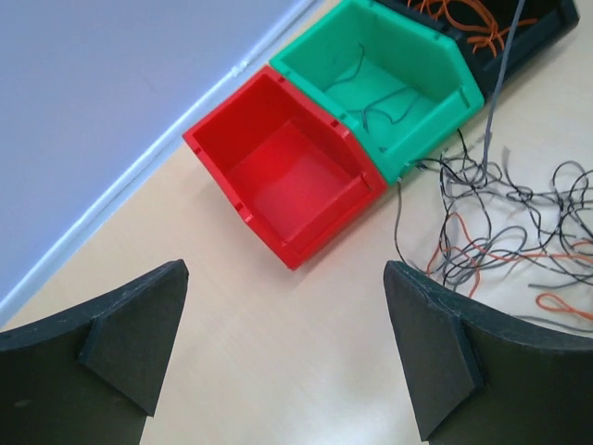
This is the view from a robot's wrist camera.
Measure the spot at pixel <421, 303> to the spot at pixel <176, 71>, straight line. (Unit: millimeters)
476 millimeters.
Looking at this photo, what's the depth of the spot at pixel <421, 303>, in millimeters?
108 millimeters.
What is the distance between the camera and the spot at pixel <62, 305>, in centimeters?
44.6 centimeters.
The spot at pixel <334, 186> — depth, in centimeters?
38.3 centimeters.
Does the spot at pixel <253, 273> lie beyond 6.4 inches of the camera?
Yes.
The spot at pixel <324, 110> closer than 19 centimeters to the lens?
No.
